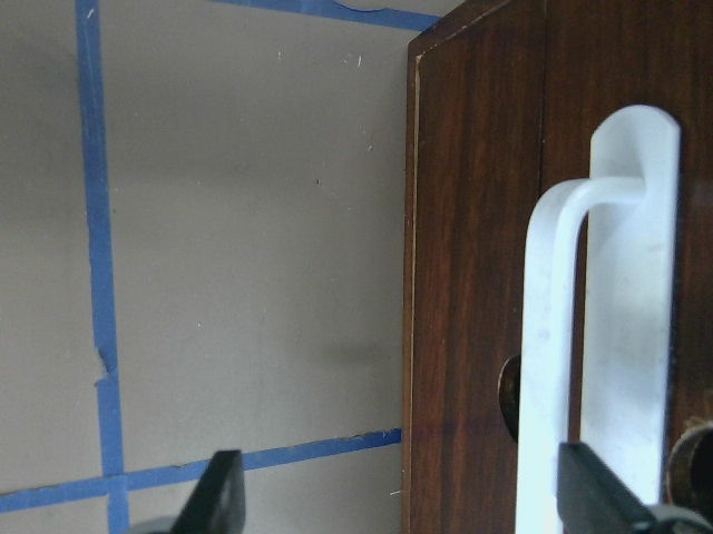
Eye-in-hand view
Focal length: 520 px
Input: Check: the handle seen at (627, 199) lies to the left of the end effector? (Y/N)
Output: N
